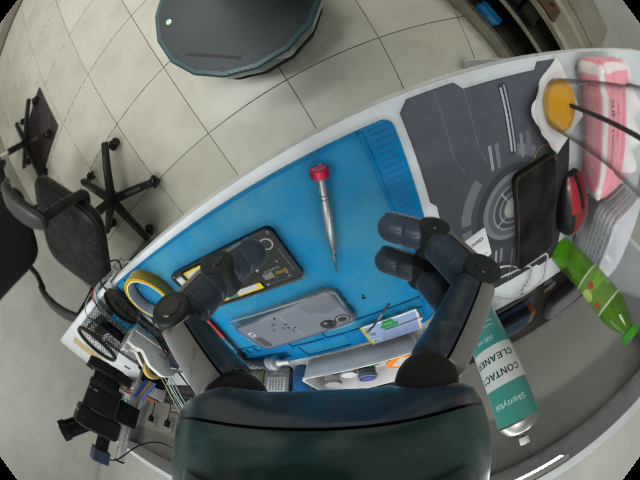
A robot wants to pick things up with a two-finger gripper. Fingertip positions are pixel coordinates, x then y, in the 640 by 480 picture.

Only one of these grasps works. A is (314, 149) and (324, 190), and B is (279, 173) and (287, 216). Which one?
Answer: A

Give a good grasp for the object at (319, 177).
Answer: [[316, 152], [321, 188]]

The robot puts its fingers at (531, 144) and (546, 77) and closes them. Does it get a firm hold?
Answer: No

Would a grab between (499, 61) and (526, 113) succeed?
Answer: No

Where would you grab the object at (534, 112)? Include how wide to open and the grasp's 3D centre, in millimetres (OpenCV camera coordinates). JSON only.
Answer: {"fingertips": [[525, 87], [537, 131]], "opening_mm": 52, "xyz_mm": [213, -130, 138]}

